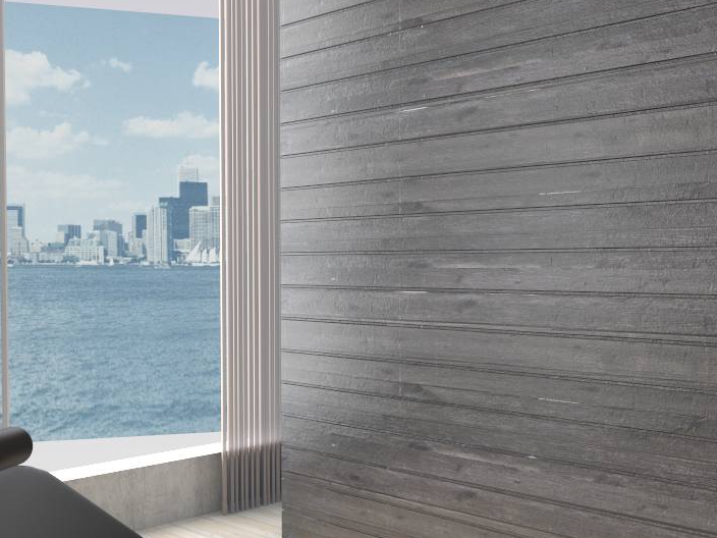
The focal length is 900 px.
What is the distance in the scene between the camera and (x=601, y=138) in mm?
2550

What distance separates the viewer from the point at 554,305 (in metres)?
2.66

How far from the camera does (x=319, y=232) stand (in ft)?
11.2

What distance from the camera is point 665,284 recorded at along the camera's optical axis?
2.41 m

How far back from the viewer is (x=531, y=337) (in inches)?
107

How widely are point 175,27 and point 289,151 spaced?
30301mm

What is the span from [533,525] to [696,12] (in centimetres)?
155

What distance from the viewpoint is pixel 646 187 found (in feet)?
8.04

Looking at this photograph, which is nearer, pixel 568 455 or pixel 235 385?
pixel 568 455

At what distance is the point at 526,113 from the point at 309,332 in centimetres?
123

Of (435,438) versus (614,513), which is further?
(435,438)

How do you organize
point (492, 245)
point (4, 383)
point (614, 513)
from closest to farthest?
1. point (614, 513)
2. point (492, 245)
3. point (4, 383)

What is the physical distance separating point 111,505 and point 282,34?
78.4 inches

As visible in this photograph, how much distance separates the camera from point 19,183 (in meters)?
30.9

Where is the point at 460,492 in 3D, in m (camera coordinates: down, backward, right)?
(0.73, -2.92, 0.33)

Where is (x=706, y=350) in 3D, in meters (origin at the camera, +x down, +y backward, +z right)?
(0.21, -2.33, 0.91)

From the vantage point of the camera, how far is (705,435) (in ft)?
7.64

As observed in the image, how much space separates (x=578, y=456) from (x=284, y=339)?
1.36m

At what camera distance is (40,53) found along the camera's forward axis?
3104 centimetres

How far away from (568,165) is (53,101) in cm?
3099

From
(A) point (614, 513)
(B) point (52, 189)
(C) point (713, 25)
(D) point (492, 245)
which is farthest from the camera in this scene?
(B) point (52, 189)

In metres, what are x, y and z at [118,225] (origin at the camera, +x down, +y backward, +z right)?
(-1.49, -31.69, -8.26)
